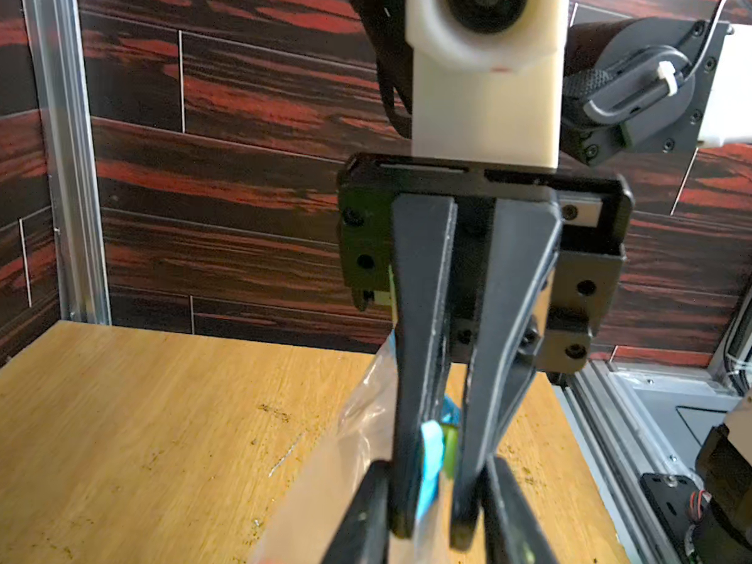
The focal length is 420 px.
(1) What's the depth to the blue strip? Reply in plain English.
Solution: That's 0.10 m.
